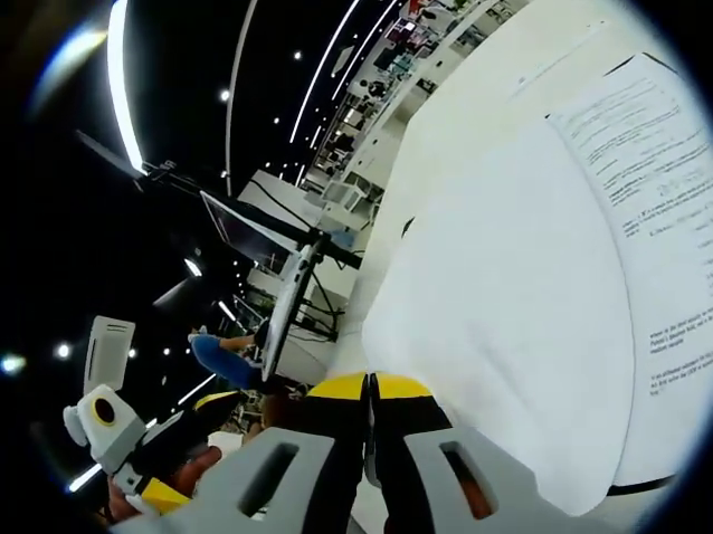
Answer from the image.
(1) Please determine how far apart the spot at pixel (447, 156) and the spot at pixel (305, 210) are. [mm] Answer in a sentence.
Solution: As the crow flies, the spot at pixel (447, 156) to the spot at pixel (305, 210) is 4330 mm.
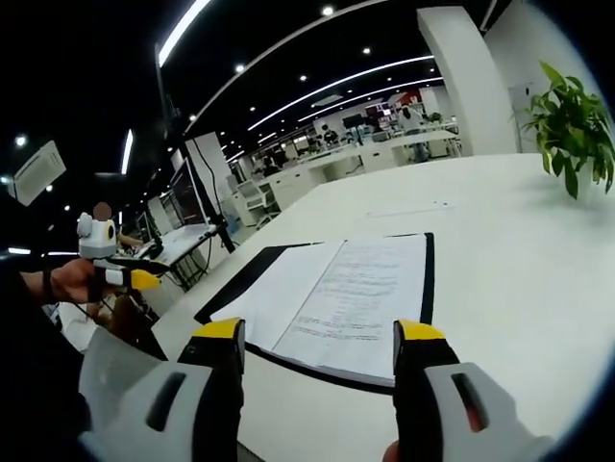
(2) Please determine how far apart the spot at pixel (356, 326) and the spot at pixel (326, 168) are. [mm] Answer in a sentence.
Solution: As the crow flies, the spot at pixel (356, 326) to the spot at pixel (326, 168) is 3267 mm.
